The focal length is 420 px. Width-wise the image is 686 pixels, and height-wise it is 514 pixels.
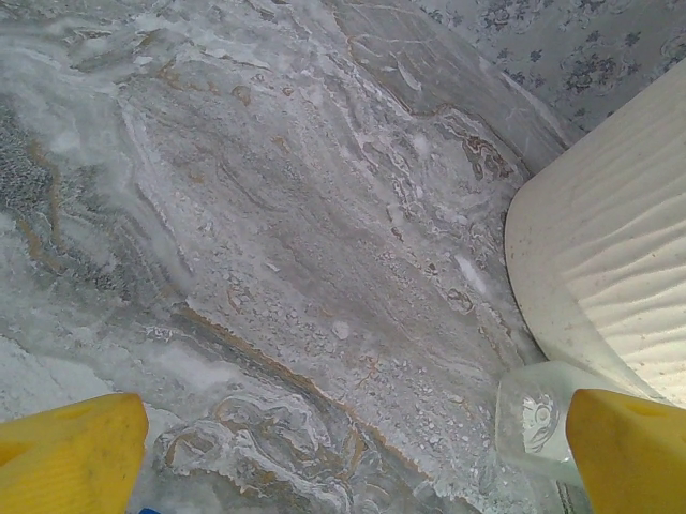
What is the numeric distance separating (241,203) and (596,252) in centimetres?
21.3

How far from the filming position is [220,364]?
0.680ft

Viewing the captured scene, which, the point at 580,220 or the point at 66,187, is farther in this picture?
the point at 580,220

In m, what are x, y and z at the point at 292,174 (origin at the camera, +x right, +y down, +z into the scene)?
(-0.036, -0.054, 0.270)

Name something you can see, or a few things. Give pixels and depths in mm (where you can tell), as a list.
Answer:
- clear bottle (531,413)
- bench (268,213): 251 mm

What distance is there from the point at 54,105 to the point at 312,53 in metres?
0.180

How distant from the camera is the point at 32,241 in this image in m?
0.193

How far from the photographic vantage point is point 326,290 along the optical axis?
0.813 ft

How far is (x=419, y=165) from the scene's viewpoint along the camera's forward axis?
324 millimetres

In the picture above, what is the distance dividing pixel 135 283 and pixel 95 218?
0.039 m

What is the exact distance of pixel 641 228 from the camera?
0.227 m

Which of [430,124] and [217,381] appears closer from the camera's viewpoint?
[217,381]

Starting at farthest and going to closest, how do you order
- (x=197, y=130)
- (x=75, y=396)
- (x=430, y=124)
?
(x=430, y=124)
(x=197, y=130)
(x=75, y=396)

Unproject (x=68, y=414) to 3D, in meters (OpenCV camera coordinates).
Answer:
(-0.054, 0.030, 0.080)

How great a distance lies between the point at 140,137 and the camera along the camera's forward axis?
235 mm

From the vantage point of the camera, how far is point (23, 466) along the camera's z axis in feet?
0.207

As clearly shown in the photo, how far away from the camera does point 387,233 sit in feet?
0.932

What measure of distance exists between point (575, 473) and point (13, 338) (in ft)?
0.934
